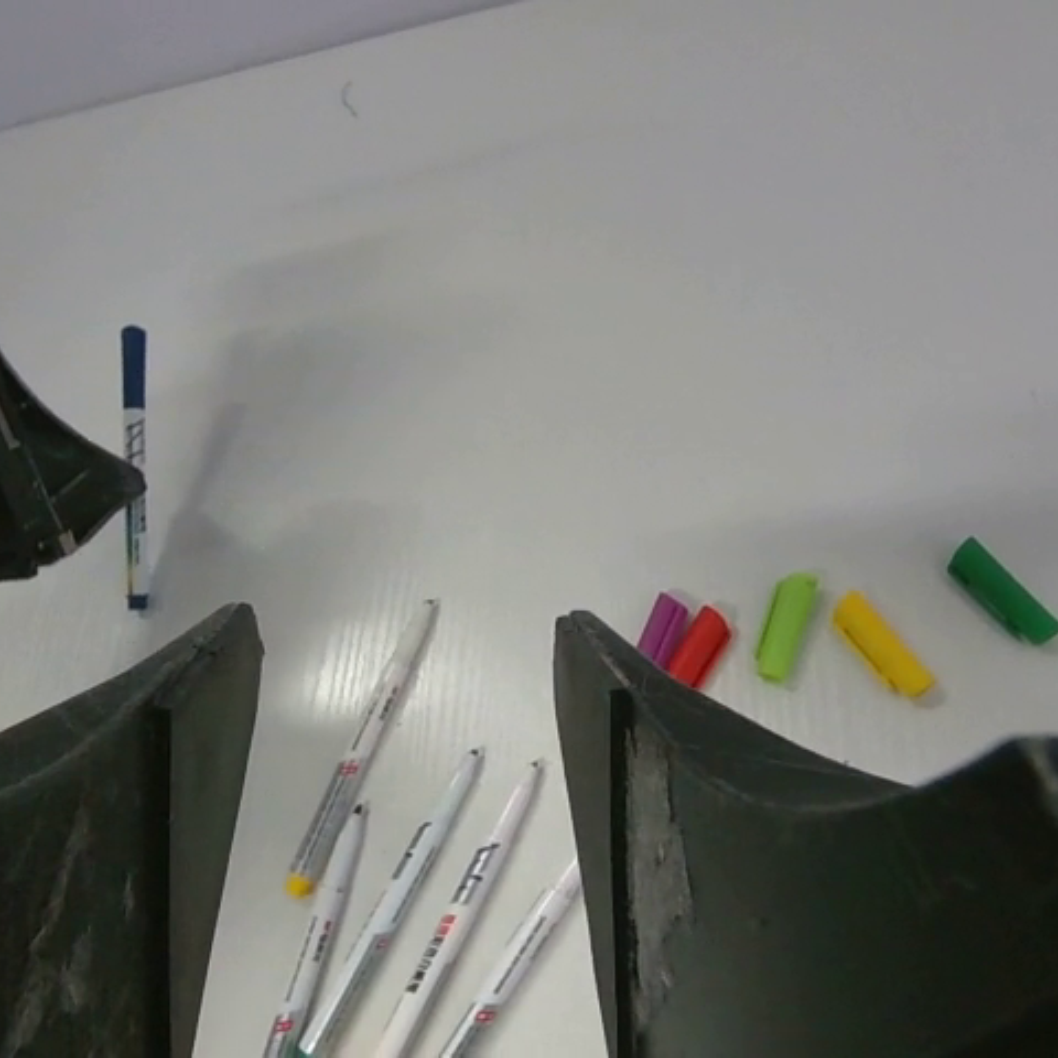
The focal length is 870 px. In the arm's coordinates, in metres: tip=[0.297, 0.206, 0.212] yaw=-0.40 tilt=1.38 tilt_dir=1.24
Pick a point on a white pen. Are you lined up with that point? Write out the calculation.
White pen: at (411, 871)
Spot straight below the gripper: (620, 808)
Error right in the picture: about -0.078 m
Error up in the picture: about -0.021 m
Picture right, in the arm's axes = (cos(yaw), sin(yaw)) = (cos(-0.40), sin(-0.40)) = (0.921, -0.389)
Picture up, in the arm's axes = (-sin(yaw), cos(yaw)) = (0.389, 0.921)
Move = error right * picture right + error up * picture up = -0.078 * (0.921, -0.389) + (-0.021) * (0.389, 0.921) = (-0.080, 0.011) m
New position = tip + move = (0.297, 0.206) + (-0.080, 0.011) = (0.217, 0.217) m
Length of the move = sqrt((-0.080)^2 + 0.011^2) = 0.081 m
Lined up (within 0.02 m)? 0.081 >= 0.02, so no
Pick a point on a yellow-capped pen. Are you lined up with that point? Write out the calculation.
Yellow-capped pen: at (860, 627)
Spot straight below the gripper: (620, 808)
Error right in the picture: about 0.093 m
Error up in the picture: about 0.057 m
Picture right, in the arm's axes = (cos(yaw), sin(yaw)) = (cos(-0.40), sin(-0.40)) = (0.921, -0.389)
Picture up, in the arm's axes = (-sin(yaw), cos(yaw)) = (0.389, 0.921)
Move = error right * picture right + error up * picture up = 0.093 * (0.921, -0.389) + 0.057 * (0.389, 0.921) = (0.108, 0.016) m
New position = tip + move = (0.297, 0.206) + (0.108, 0.016) = (0.405, 0.222) m
Length of the move = sqrt(0.108^2 + 0.016^2) = 0.109 m
Lined up (within 0.02 m)? 0.109 >= 0.02, so no
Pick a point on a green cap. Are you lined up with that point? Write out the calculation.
Green cap: at (975, 567)
Spot straight below the gripper: (620, 808)
Error right in the picture: about 0.134 m
Error up in the picture: about 0.074 m
Picture right, in the arm's axes = (cos(yaw), sin(yaw)) = (cos(-0.40), sin(-0.40)) = (0.921, -0.389)
Picture up, in the arm's axes = (-sin(yaw), cos(yaw)) = (0.389, 0.921)
Move = error right * picture right + error up * picture up = 0.134 * (0.921, -0.389) + 0.074 * (0.389, 0.921) = (0.152, 0.016) m
New position = tip + move = (0.297, 0.206) + (0.152, 0.016) = (0.449, 0.222) m
Length of the move = sqrt(0.152^2 + 0.016^2) = 0.153 m
Lined up (within 0.02 m)? 0.153 >= 0.02, so no
